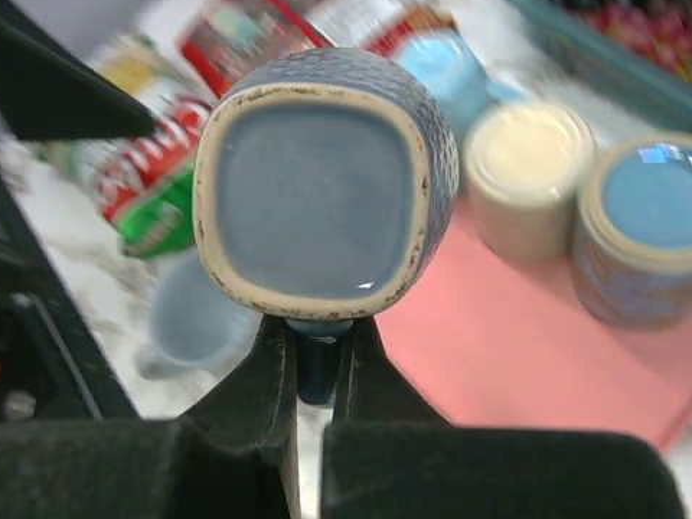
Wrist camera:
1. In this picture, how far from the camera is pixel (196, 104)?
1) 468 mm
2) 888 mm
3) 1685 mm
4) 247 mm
1) 468 mm
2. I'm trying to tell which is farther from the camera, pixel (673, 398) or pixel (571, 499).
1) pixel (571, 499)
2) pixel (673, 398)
2) pixel (673, 398)
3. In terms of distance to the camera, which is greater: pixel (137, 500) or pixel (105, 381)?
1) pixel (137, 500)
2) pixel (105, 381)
2) pixel (105, 381)
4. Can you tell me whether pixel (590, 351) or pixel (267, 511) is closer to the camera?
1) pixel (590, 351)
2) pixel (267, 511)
2) pixel (267, 511)
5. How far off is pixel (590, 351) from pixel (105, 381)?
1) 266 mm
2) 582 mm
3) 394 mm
3) 394 mm
